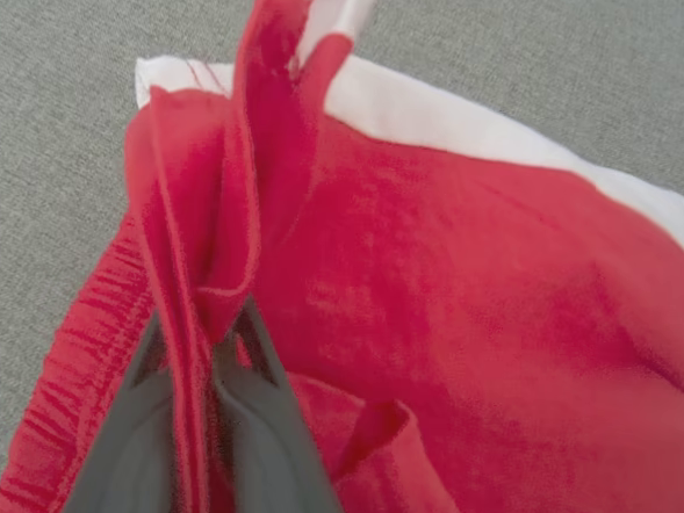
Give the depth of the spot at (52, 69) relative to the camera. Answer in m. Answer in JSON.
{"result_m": 0.17}
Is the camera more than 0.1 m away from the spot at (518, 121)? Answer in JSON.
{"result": true}
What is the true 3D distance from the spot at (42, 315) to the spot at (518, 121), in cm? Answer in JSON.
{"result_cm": 15}
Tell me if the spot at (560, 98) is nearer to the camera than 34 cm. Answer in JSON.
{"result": true}
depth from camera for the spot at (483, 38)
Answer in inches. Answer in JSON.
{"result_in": 8}
